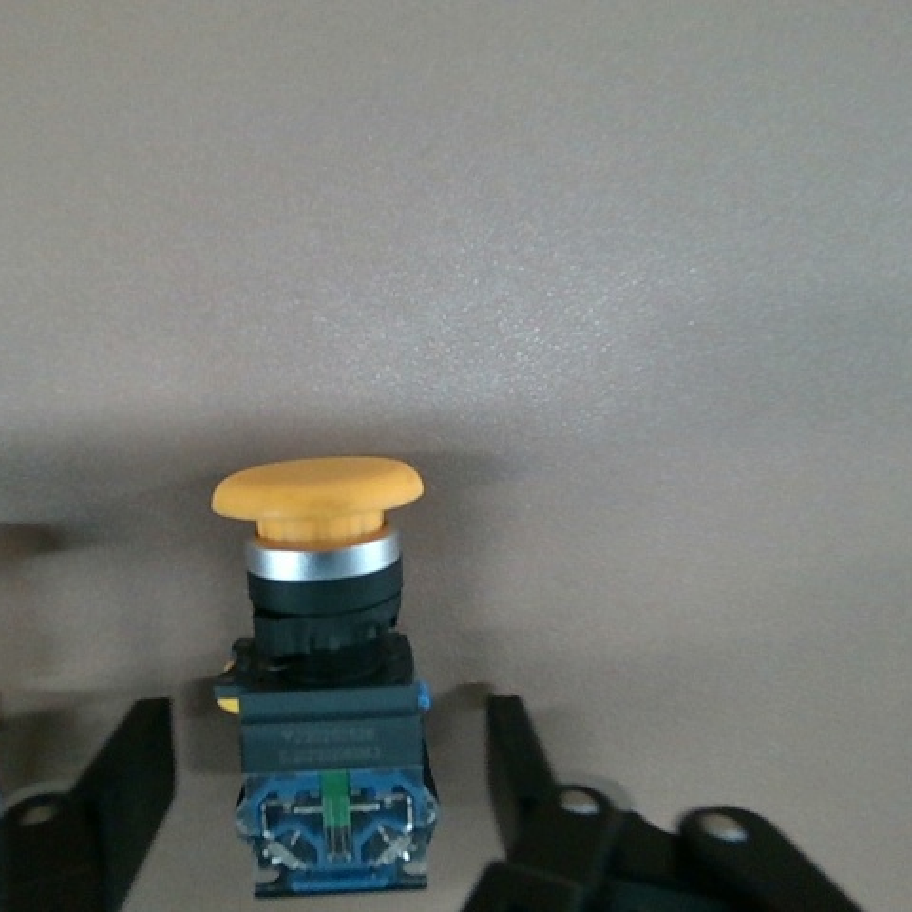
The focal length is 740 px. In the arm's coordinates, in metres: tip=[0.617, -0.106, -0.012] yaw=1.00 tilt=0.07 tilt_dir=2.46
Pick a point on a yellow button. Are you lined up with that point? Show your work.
Yellow button: pixel (316, 656)
Spot straight below the gripper: (328, 726)
Offset right in the picture ≈ 0.000 m
Offset up in the picture ≈ 0.025 m
Picture right, in the arm's axes = (cos(yaw), sin(yaw)) = (cos(1.00), sin(1.00)) = (0.540, 0.841)
Picture up, in the arm's axes = (-sin(yaw), cos(yaw)) = (-0.841, 0.540)
Move = offset right × picture right + offset up × picture up = 0.000 × (0.540, 0.841) + 0.025 × (-0.841, 0.540) = (-0.021, 0.014) m
Target = tip + move = (0.617, -0.106) + (-0.021, 0.014) = (0.596, -0.092) m
Distance to move = √((-0.021)² + 0.014²) = 0.025 m
Lined up (within 0.02 m)? 0.025 ≥ 0.02, so no
